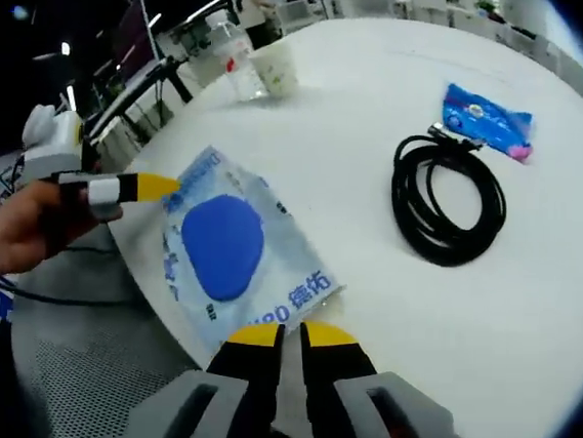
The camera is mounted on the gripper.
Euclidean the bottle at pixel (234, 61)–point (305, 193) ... 0.260 metres.
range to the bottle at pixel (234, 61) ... 0.269 metres.
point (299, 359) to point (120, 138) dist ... 1.579 metres.
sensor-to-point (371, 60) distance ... 0.316 metres.
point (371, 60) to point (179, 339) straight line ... 0.509 metres.
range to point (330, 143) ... 0.217 metres.
